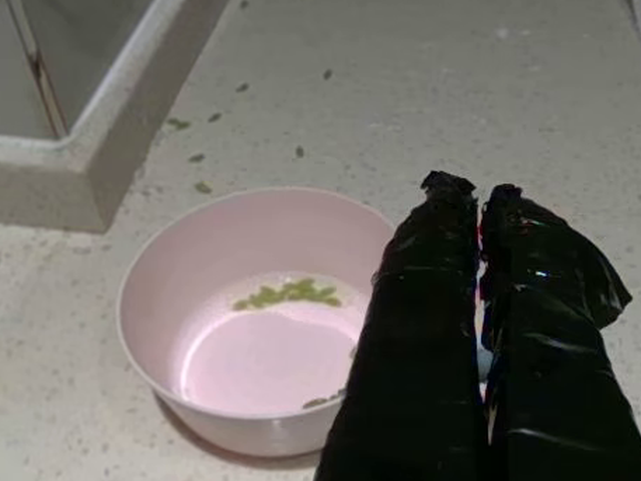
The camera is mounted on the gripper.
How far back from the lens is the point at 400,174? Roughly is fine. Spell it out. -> Forty-four centimetres
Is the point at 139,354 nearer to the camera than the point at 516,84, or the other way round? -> The point at 139,354
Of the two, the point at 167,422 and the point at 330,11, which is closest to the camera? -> The point at 167,422
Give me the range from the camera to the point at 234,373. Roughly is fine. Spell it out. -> Thirty-five centimetres
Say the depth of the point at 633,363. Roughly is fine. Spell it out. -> Thirty-six centimetres
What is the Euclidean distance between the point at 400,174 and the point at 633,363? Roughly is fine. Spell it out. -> Fourteen centimetres
